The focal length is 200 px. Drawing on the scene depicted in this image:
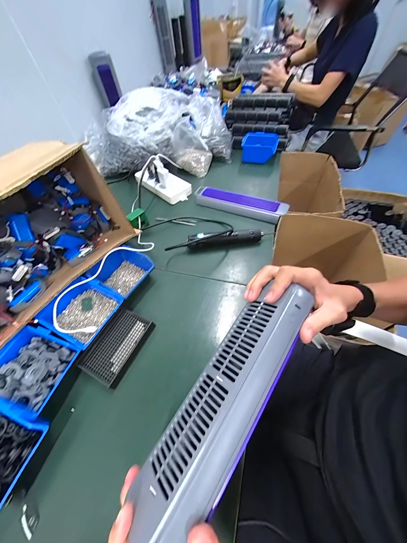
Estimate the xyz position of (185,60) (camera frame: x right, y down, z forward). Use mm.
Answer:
(-126, -1485, 1396)

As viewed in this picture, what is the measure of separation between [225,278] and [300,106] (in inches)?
49.81

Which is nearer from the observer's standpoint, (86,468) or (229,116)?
(86,468)

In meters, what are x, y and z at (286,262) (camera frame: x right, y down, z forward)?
(0.491, -0.053, 1.168)

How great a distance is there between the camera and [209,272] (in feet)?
1.661

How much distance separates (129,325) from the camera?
42.9 cm

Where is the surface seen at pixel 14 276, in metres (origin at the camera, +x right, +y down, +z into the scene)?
(-0.402, 0.010, 0.423)

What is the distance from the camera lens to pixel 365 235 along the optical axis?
94.5cm

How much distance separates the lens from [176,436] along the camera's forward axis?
21.6cm

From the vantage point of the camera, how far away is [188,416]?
0.223 m

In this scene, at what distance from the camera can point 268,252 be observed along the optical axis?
53.9 centimetres

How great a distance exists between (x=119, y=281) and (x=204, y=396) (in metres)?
0.362

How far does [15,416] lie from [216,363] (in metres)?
0.325

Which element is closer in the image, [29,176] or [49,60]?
[29,176]

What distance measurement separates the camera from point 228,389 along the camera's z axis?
0.710ft

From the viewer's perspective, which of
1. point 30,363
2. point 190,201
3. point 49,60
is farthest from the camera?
point 49,60

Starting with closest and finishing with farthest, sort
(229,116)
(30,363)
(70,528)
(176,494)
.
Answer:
(176,494)
(70,528)
(30,363)
(229,116)

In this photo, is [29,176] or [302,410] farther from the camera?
[302,410]

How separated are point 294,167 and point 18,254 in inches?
60.08

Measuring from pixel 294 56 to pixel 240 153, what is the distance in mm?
1181

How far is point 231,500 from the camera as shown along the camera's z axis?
11.57 inches

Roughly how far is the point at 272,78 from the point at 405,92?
0.871m

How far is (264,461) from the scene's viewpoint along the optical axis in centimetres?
38.7
